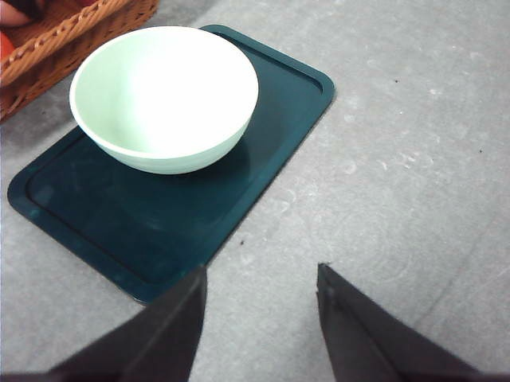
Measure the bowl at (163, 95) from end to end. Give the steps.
Physical span ~ 12.9 cm
Opposite edges: (81, 65), (245, 128)
Span in the image = sqrt((245 - 81)**2 + (128 - 65)**2) = 176 px
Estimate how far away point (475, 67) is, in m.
0.394
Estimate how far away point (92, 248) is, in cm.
25.4
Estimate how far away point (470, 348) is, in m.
0.246
